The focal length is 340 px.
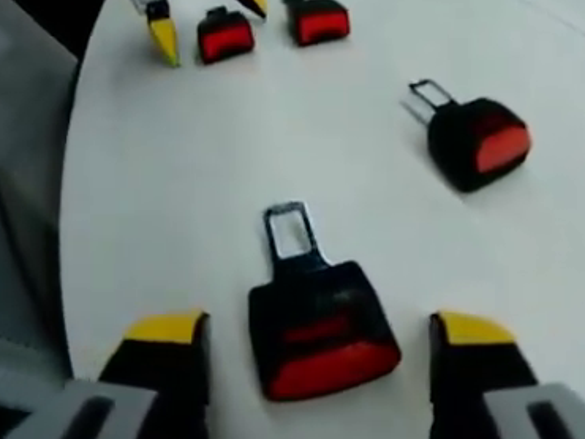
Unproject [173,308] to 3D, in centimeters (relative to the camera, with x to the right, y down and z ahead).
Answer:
(-5.5, 4.3, 14.6)

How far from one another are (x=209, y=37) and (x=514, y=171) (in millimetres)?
258

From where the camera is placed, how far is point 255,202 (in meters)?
0.175

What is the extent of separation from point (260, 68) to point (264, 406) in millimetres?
242

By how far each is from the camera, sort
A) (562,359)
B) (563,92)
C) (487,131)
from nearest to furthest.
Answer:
(562,359) → (487,131) → (563,92)

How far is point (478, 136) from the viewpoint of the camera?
0.142 meters

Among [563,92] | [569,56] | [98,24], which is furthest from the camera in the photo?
[98,24]

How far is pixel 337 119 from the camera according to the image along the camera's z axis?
0.204m

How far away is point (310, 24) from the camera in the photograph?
0.246m

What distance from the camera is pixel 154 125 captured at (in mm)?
230

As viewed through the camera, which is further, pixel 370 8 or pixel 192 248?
pixel 370 8

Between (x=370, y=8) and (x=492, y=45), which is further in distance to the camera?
(x=370, y=8)

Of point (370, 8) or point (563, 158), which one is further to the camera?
point (370, 8)

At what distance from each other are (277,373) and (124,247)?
0.115 metres

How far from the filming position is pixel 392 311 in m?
0.132

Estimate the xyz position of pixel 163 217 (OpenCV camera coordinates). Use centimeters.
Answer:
(-7.2, 0.0, 17.8)

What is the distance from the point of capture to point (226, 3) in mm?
375

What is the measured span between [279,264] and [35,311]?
14.6 cm

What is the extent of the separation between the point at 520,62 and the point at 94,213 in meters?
0.359

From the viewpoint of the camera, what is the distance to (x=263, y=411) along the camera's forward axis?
11.6 centimetres

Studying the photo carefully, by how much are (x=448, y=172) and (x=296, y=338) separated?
12.0 cm

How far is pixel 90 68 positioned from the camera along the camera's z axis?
0.328m

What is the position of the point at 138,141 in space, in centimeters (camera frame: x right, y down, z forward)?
(-11.4, -5.4, 22.2)
